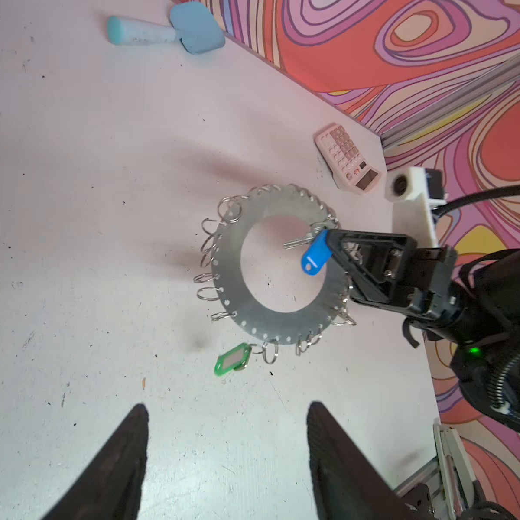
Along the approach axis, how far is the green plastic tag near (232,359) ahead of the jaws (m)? 0.177 metres.
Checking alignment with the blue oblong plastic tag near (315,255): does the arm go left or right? Right.
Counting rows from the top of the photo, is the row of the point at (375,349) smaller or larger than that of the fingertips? Smaller.
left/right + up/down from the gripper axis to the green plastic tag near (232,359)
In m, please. Right by 0.008 metres, then down by 0.151 metres.
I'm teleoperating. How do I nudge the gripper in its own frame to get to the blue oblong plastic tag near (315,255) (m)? Right by 0.087 metres, then down by 0.038 metres, then forward by 0.191 metres.
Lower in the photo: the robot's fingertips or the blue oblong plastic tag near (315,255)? The robot's fingertips.
